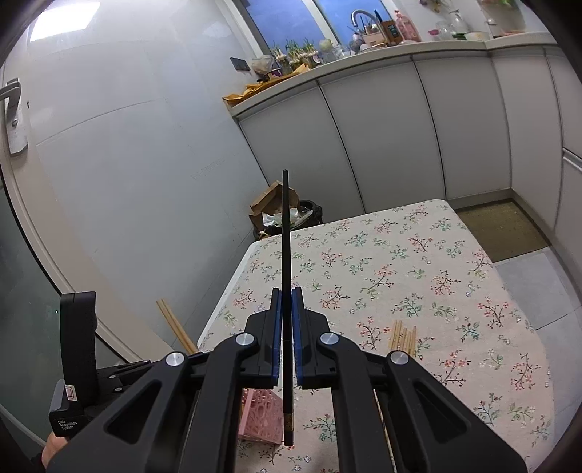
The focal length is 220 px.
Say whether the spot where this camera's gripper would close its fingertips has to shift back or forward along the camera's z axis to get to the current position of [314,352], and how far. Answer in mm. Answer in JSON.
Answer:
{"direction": "back", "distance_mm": 58}

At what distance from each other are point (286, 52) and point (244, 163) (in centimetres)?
92.3

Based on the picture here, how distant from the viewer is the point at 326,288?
0.42m

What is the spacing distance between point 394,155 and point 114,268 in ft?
3.31

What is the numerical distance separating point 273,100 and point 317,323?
0.94m

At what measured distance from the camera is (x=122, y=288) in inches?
15.95

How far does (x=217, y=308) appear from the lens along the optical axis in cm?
51.7

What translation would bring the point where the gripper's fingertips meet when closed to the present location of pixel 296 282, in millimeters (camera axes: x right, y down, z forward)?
(20, 51, 344)

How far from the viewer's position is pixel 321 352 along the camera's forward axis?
0.07 meters

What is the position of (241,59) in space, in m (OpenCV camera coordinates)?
(-0.273, -1.088, 1.001)

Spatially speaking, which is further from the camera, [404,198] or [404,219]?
[404,198]

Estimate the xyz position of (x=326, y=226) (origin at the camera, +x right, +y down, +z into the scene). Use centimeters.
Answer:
(10.7, -4.1, 59.7)

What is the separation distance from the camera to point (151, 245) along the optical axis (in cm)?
49.6

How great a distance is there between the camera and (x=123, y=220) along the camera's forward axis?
434 mm

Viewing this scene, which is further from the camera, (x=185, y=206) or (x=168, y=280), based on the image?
(x=185, y=206)

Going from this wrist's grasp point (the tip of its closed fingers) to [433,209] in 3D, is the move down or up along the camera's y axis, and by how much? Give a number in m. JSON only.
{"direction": "up", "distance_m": 0.113}

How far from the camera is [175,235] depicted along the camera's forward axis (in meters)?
0.57

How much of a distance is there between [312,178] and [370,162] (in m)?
0.27

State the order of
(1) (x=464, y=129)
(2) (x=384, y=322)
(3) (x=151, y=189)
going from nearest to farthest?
(2) (x=384, y=322) < (3) (x=151, y=189) < (1) (x=464, y=129)

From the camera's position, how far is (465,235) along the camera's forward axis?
346mm

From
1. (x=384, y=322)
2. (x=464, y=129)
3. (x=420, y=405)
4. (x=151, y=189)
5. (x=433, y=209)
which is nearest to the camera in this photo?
(x=420, y=405)

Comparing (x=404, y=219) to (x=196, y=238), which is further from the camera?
(x=196, y=238)

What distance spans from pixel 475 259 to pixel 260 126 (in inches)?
36.11

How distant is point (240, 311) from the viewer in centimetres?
45.8

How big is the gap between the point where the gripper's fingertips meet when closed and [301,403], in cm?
22.4

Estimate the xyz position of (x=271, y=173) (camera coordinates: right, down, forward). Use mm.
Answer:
(-70, -314, 1013)

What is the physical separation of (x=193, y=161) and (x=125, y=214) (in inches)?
12.07
